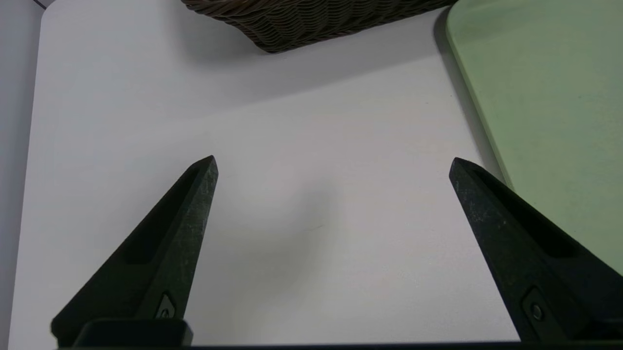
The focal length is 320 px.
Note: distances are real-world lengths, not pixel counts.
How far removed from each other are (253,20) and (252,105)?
0.080 m

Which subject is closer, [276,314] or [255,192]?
[276,314]

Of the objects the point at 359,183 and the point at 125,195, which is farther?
the point at 125,195

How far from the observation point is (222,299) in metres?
0.247

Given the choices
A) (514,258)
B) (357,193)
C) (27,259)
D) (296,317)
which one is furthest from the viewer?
(27,259)

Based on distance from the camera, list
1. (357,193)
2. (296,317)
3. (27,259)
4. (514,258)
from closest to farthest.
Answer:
(514,258) → (296,317) → (357,193) → (27,259)

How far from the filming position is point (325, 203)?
0.841ft

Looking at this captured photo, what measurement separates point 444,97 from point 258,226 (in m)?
0.192

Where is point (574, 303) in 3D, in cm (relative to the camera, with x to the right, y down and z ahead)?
(5.4, 2.6, 6.4)

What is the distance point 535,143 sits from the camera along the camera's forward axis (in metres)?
0.243

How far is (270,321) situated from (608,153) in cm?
28.3

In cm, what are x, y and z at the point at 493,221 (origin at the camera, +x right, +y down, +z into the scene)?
(5.4, 1.3, 9.3)

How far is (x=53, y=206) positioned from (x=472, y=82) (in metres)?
0.396

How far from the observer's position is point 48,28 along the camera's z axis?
1.221ft

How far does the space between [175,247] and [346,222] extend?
181 millimetres

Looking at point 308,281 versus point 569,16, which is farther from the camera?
point 569,16

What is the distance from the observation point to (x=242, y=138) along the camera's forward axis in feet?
0.940

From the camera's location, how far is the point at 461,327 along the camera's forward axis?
216mm

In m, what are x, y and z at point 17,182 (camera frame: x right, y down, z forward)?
(-0.299, 0.005, 0.316)

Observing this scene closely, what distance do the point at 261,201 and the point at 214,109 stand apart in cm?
10.6

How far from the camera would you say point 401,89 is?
0.904 ft

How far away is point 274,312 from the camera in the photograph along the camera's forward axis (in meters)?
0.238

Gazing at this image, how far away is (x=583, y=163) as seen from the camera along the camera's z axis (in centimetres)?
23.3
